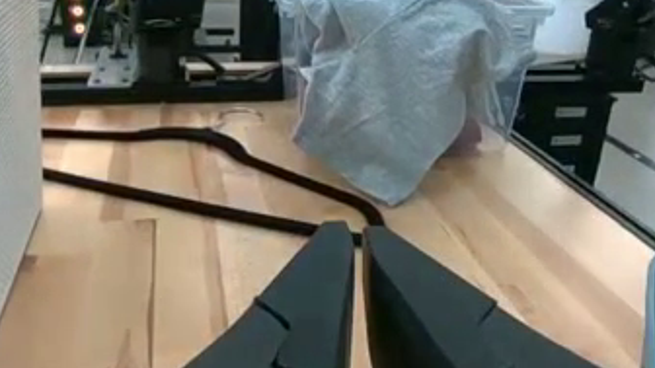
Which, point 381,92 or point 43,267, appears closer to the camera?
point 43,267

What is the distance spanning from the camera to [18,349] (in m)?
0.343

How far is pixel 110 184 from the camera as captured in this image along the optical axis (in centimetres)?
51.0

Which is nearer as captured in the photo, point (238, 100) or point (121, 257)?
point (121, 257)

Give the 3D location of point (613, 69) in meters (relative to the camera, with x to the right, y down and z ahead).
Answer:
(0.370, -0.150, 0.825)

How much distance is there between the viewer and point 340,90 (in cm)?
56.7

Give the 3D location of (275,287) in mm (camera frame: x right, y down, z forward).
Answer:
(-7, 13, 82)

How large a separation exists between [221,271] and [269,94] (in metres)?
0.355

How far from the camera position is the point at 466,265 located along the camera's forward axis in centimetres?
44.9

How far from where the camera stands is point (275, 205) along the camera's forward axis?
512 mm

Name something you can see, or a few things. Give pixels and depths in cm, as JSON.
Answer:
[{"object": "grey cloth", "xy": [402, 76], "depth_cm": 56.5}]

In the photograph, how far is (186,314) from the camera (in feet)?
1.258

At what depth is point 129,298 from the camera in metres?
0.390

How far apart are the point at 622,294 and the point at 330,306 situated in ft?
1.347

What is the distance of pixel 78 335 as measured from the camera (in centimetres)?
35.8

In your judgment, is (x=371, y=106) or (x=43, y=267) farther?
(x=371, y=106)

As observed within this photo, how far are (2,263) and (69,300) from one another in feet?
0.148

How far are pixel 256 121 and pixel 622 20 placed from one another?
49.5cm
